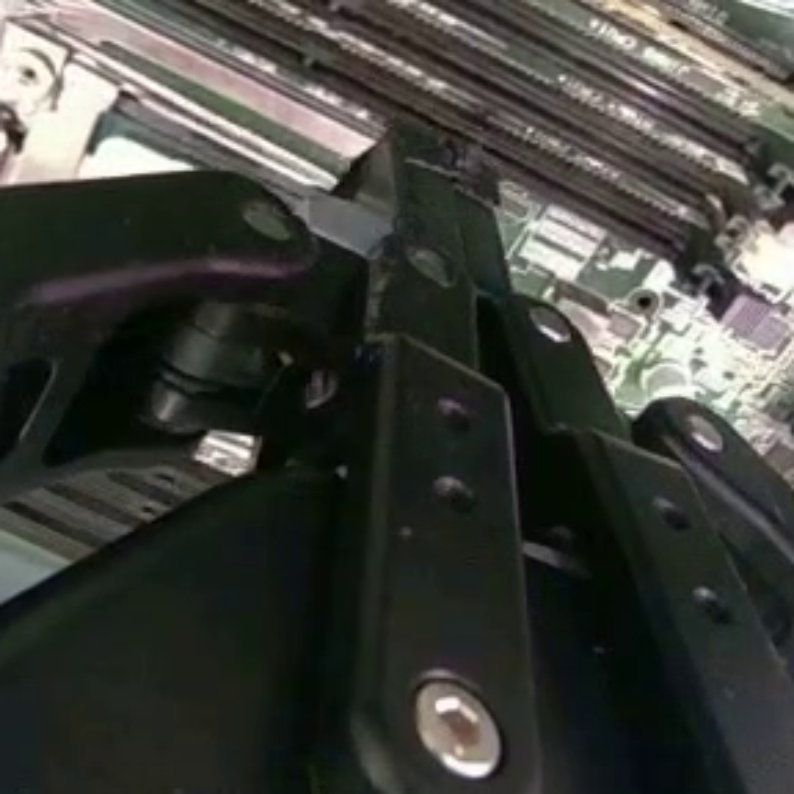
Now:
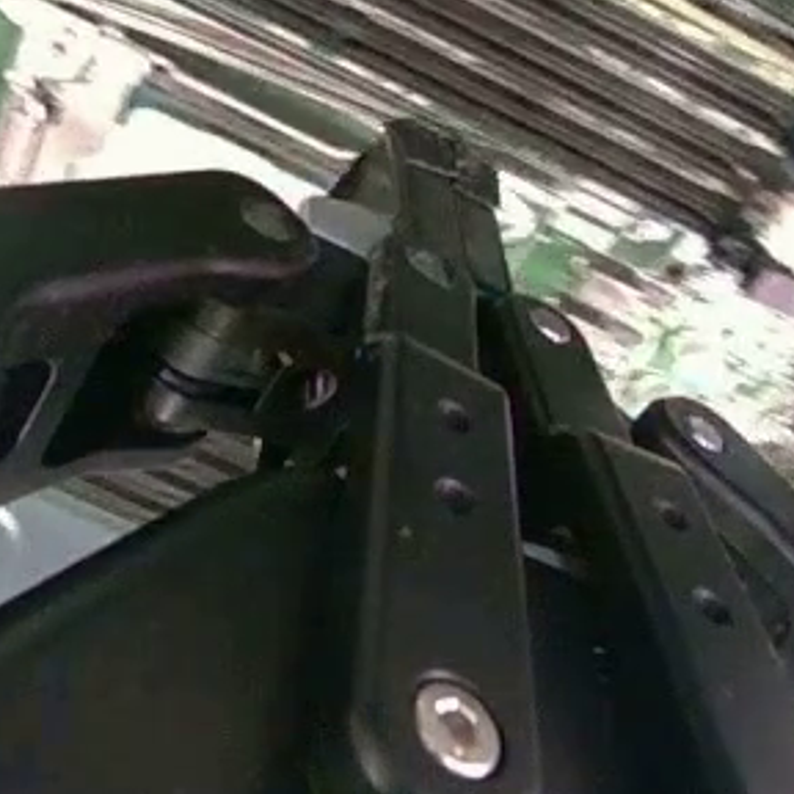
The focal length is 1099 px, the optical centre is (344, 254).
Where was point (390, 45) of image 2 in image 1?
[361, 72]
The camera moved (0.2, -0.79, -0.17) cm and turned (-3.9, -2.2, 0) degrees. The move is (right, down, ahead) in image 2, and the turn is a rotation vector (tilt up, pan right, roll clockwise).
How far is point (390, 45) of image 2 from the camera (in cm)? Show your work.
In image 1: (361, 72)
Lens distortion: small
Corrected for the turn = (361, 72) rotated by (3.9, 2.2, 0) degrees = (404, -6)
Shift in y = -6 - 45 = -51 px
Pixels from centre = -6 - 254 = -260 px
Depth = (focal length * move down - pixels from centre * move ahead) / shift = (1099 * (-0.79) - (-260) * (-0.17)) / (-51) = (-868.21 - 44.2) / (-51) = -912.41 / (-51) = 17.9 cm
